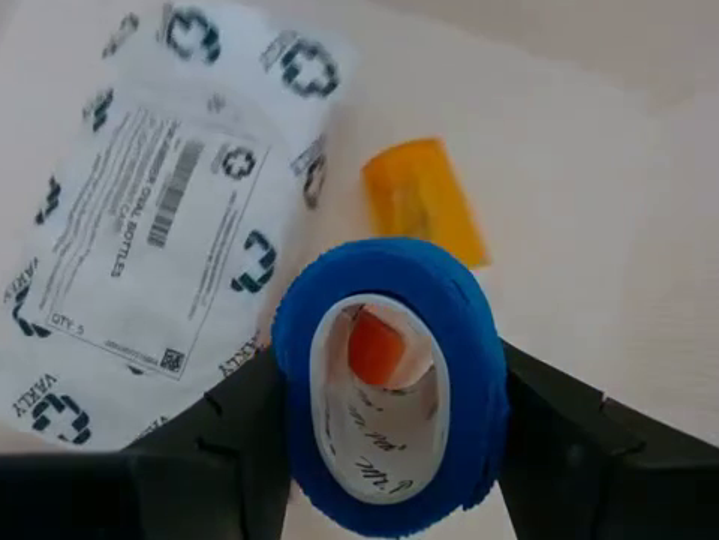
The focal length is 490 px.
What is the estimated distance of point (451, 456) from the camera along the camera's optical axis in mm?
79

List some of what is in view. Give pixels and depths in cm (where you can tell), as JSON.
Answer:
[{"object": "orange bottle", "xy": [423, 201]}, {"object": "white packet", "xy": [144, 225], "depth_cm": 20.5}, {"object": "blue roll", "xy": [391, 381]}]

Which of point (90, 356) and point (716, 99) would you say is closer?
point (90, 356)

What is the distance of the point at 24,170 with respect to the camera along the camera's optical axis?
0.24 m

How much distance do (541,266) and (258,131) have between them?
168mm

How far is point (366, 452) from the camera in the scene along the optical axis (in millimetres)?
90

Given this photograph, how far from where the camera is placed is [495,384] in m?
0.08

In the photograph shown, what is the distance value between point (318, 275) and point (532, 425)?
0.138ft

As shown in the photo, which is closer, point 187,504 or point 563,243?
point 187,504

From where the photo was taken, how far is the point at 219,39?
20.5 centimetres

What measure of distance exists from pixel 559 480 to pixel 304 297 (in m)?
0.05

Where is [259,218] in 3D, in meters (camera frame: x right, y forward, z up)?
(-0.044, 0.210, 0.023)

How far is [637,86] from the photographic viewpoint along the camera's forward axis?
0.29 m

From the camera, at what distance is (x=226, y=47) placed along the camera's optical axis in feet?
0.68

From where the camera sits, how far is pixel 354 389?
0.336ft

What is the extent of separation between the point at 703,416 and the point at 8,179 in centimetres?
39.5

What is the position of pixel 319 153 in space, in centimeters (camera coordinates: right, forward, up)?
(-1.8, 21.9, 5.3)

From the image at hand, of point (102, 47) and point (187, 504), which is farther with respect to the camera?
point (102, 47)
